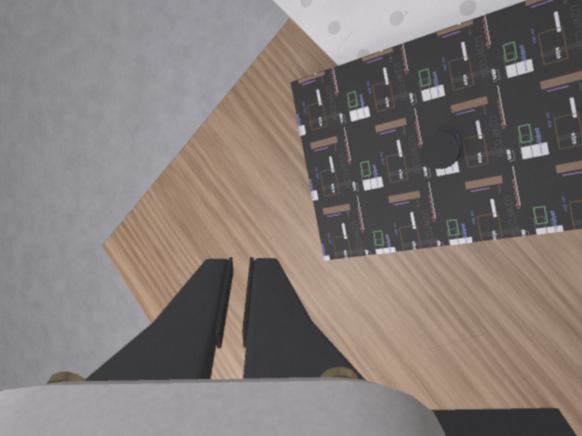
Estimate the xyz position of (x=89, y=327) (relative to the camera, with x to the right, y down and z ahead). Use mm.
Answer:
(-727, 396, 1520)

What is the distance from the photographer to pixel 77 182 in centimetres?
147.1

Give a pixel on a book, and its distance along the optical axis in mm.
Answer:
[473, 95], 321 mm

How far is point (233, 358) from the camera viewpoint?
46.0 cm

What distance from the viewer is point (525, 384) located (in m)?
0.337

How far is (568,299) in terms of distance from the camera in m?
0.318

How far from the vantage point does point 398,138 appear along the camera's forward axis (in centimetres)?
34.8

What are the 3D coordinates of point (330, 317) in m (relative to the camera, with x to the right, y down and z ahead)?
(0.037, 0.095, 0.405)

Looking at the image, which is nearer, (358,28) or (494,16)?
(494,16)

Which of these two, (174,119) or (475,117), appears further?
(174,119)

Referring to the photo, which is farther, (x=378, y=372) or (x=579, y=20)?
(x=378, y=372)

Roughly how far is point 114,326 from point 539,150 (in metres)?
1.463

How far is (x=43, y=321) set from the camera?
64.31 inches

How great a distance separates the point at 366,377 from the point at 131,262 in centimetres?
30.5

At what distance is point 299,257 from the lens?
413mm

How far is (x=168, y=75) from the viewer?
1251 millimetres

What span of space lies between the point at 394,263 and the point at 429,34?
18.9 cm

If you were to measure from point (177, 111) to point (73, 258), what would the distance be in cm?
69.9
